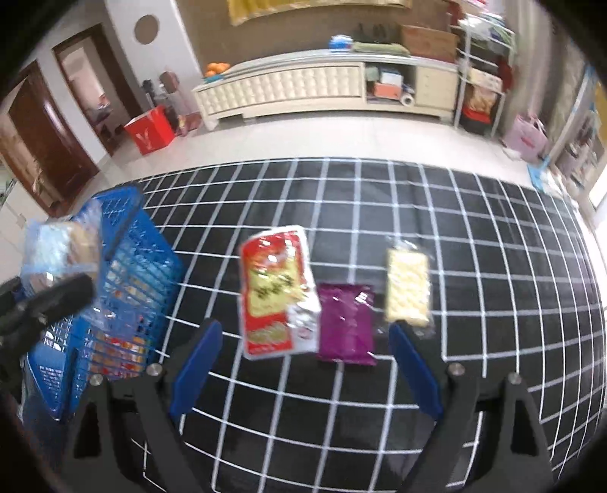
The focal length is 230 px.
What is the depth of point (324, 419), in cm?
17.4
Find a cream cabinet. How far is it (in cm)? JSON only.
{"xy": [304, 87], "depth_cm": 115.2}
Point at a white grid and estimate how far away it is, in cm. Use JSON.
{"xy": [379, 212], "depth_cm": 28.2}
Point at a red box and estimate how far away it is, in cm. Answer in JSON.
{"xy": [150, 129], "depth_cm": 136.6}
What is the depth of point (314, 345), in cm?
21.2
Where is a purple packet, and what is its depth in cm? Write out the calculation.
Pixel: (345, 322)
Edges: (320, 324), (374, 324)
Size in pixels = 374 - 320 = 54 px
True size ≈ 5.2 cm
Depth = focal length × true size / size in pixels = 230 × 5.2 / 54 = 22.1 cm
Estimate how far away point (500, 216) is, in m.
0.248
